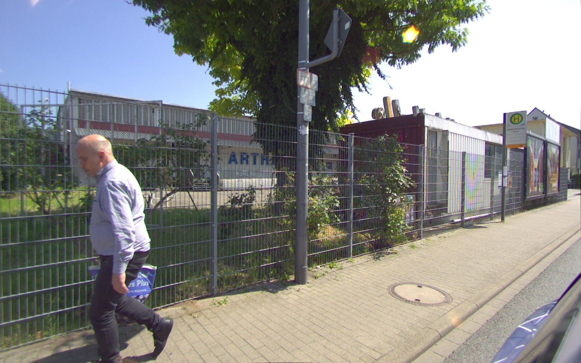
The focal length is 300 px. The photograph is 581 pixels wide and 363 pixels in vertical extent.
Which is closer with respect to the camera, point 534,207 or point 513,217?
point 513,217

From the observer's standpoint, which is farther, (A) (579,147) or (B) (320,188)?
(A) (579,147)

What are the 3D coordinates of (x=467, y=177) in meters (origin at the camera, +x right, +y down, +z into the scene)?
(5.85, -0.01, 9.69)

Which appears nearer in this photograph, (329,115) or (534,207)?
(329,115)

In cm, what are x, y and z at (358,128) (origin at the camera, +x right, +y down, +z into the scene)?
(230, -152, 959)

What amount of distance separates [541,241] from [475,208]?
3420 mm

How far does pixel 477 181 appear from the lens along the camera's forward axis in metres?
10.3

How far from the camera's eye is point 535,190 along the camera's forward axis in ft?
42.7

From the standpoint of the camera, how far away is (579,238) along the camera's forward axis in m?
7.60

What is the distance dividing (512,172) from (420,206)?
22.9 ft

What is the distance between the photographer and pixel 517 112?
942cm

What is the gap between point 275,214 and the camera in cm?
419

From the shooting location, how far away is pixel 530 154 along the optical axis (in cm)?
1237

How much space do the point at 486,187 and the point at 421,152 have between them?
6063 millimetres

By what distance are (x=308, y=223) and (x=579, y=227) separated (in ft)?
27.4

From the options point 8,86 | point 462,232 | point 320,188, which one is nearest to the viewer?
point 8,86

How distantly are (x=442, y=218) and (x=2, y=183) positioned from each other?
58.4 ft

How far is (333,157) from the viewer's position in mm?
4688

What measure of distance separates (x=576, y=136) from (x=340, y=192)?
202ft

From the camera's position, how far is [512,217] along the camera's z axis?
10.4m

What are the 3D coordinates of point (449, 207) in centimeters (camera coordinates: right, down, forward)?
(455, 80, 838)

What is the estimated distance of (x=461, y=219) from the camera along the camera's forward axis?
8.11m

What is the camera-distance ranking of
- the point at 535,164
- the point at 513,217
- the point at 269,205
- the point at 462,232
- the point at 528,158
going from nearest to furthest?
the point at 269,205 → the point at 462,232 → the point at 513,217 → the point at 528,158 → the point at 535,164
